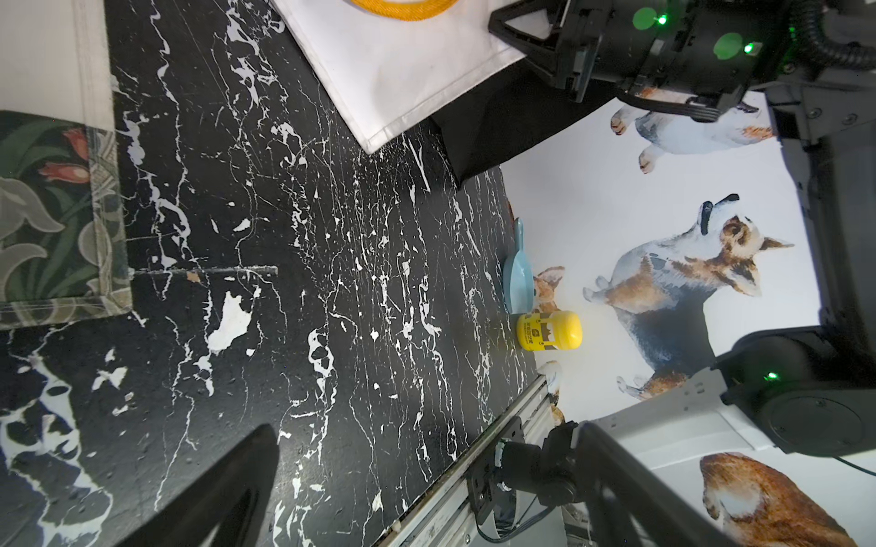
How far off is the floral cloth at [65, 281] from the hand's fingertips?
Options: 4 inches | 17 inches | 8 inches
8 inches
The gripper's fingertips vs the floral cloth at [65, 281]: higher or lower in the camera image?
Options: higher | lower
lower
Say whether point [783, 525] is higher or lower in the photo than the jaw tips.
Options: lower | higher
lower
